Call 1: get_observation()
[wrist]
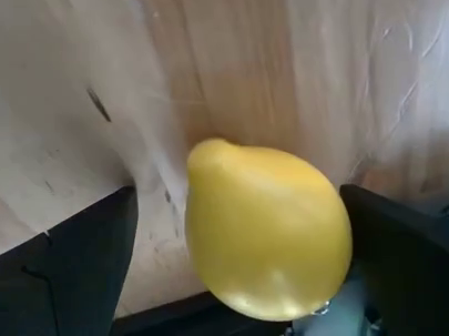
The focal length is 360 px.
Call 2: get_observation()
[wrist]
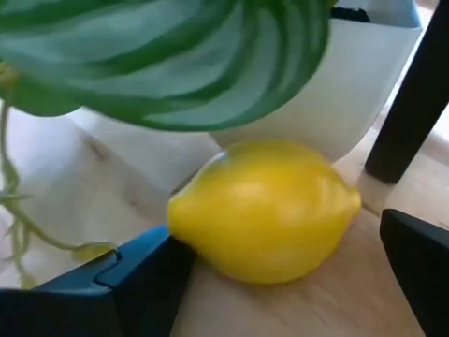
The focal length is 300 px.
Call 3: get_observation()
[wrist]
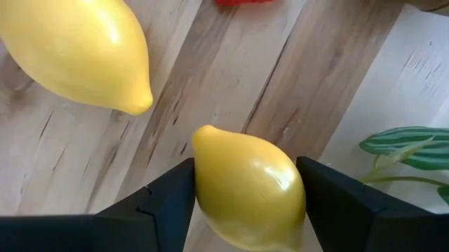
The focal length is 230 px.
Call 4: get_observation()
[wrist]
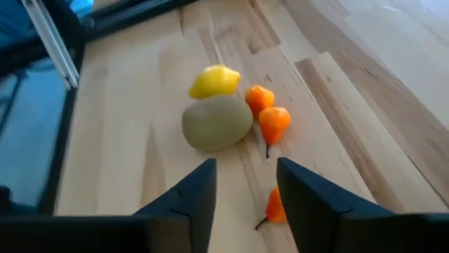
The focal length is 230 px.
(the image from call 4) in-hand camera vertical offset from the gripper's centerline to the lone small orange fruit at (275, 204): down 7 cm
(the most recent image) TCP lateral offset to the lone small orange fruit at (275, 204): right 3 cm
